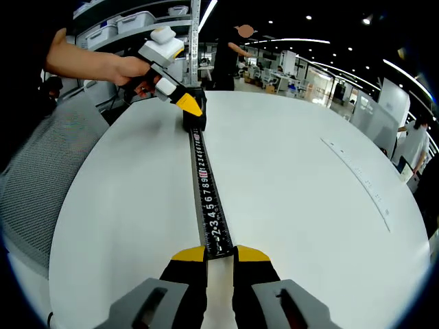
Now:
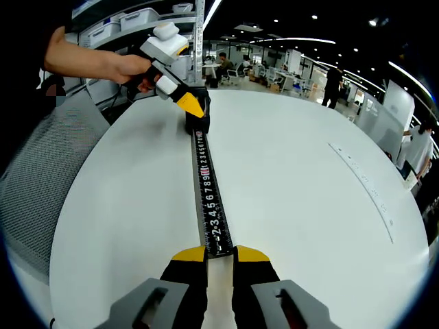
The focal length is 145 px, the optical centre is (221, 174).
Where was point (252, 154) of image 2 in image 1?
[249, 151]
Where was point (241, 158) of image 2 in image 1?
[238, 155]
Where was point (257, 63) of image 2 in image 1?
[252, 64]
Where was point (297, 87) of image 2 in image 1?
[292, 88]
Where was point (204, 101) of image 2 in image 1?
[201, 101]
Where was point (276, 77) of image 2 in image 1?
[271, 78]
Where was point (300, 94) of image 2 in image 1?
[295, 95]
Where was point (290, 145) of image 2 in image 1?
[285, 142]
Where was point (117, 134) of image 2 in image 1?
[116, 134]
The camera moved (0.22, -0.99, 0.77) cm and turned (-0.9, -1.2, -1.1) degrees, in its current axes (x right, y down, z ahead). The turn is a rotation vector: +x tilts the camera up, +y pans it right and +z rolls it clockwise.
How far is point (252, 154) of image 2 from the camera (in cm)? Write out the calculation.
Same point in image 1: (249, 151)
Lens distortion: small
With the camera's turn undone = (249, 151) rotated by (0.9, 1.2, 1.1) degrees = (253, 149)
Parallax in y = 149 - 154 = -5 px, too small to triangulate
Depth by eye ~ 23.3 cm
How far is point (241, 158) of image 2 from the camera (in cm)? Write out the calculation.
Same point in image 1: (238, 155)
Lens distortion: small
With the camera's turn undone = (238, 155) rotated by (0.9, 1.2, 1.1) degrees = (242, 153)
Parallax in y = 153 - 158 = -5 px, too small to triangulate
Depth by eye ~ 22.4 cm
